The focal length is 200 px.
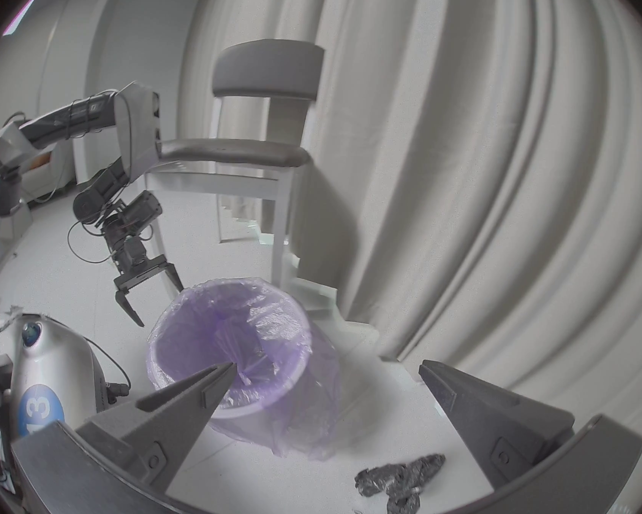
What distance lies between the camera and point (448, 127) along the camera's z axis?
0.29m

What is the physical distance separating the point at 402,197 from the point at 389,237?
0.299ft

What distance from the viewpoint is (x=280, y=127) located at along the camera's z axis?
0.66 meters

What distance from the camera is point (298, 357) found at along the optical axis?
23.4 cm

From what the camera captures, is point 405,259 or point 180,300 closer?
point 180,300

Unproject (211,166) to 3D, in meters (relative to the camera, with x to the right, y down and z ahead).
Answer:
(-0.221, -0.184, 0.348)

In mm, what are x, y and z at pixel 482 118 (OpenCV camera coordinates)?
(283, -250, 243)

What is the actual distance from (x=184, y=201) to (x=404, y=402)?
1.60m

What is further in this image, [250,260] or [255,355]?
[250,260]

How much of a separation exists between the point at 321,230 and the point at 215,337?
1.327ft

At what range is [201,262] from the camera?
70.1cm

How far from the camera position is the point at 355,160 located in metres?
0.47

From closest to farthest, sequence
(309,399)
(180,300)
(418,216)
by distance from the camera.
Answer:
(309,399) → (180,300) → (418,216)

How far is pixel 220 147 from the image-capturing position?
305mm

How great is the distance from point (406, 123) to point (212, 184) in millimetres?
392

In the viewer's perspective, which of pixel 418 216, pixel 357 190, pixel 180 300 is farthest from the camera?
pixel 357 190

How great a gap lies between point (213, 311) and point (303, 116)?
2.231ft

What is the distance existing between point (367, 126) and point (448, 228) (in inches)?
12.14

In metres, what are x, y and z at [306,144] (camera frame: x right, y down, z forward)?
(-0.050, -0.377, 0.614)

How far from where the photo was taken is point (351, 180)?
49.6 centimetres

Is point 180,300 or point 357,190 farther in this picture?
point 357,190

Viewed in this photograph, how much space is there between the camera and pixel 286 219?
1.314ft

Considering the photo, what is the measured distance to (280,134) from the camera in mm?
668
